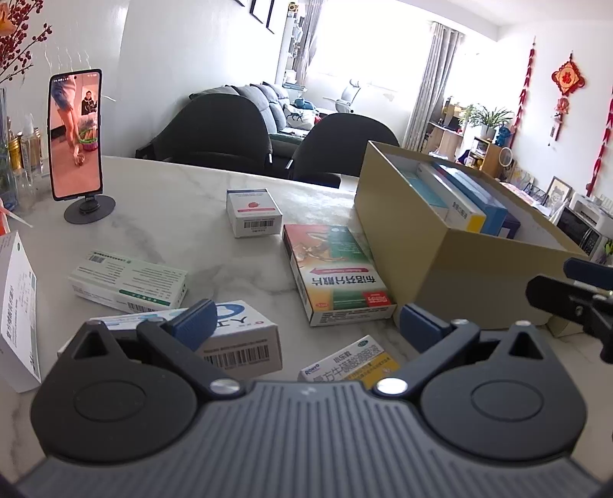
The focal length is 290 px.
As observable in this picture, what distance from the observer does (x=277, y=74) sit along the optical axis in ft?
11.164

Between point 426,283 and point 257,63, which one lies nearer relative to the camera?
point 426,283

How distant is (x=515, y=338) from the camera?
7.0cm

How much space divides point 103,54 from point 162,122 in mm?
504

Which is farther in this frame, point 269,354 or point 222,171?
point 222,171

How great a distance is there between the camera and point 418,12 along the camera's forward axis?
9.357 feet

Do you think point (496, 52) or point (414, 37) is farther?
point (414, 37)

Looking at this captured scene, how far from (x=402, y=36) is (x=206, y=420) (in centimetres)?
514.2

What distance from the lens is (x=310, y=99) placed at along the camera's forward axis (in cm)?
431.9

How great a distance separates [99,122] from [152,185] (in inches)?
6.60

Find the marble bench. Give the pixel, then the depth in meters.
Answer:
(172, 199), 0.398 meters

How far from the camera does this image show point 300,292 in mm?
274

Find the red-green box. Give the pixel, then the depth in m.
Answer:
[337, 274], 0.283 m

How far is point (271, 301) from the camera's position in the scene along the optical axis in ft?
0.874

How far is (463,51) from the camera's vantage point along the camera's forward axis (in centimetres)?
355.3

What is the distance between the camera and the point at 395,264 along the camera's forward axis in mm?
279

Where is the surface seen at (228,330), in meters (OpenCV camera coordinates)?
(-0.042, 0.049, 0.142)

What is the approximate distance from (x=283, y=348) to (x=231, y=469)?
0.632 feet

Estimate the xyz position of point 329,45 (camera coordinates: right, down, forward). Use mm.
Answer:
(350, -3132, 3868)
